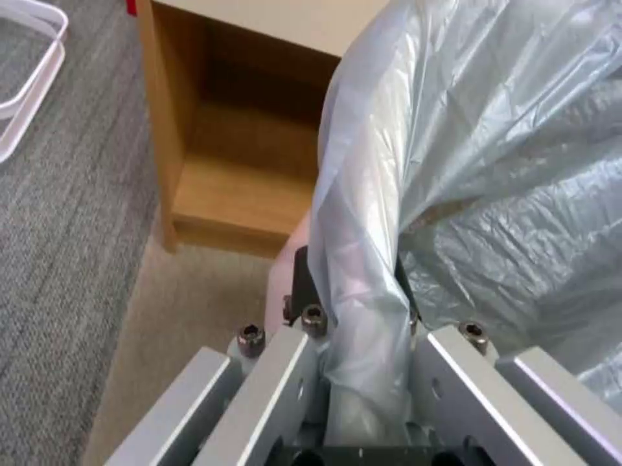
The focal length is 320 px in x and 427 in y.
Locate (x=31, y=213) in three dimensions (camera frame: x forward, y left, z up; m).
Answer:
(0.431, 0.386, 0.020)

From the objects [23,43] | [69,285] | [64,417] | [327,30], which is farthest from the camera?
[23,43]

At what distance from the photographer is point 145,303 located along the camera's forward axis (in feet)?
1.368

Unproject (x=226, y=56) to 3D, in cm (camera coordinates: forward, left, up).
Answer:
(59.1, 15.9, 24.9)

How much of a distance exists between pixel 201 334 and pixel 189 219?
4.55 inches

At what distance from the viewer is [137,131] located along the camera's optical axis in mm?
549

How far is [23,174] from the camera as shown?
45.5 centimetres

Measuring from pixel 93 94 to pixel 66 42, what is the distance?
0.413ft

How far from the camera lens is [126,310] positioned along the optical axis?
407 mm

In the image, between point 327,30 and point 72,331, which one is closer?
point 327,30

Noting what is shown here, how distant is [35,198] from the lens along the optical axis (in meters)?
0.444

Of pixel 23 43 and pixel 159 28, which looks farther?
pixel 23 43

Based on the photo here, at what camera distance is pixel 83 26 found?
0.635 m

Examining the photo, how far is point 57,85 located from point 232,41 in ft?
1.013

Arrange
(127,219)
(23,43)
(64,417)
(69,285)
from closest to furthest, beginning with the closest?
(64,417)
(69,285)
(127,219)
(23,43)

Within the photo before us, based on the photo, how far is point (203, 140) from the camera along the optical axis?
0.484 metres

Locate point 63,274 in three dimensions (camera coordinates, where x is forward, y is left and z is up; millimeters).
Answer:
(407, 322, -40)

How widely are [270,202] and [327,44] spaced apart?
219 millimetres

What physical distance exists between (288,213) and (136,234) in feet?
0.731

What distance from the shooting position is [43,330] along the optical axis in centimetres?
37.2

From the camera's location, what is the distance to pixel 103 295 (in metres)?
0.408

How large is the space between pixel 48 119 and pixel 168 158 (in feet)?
1.003

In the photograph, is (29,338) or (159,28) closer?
(159,28)
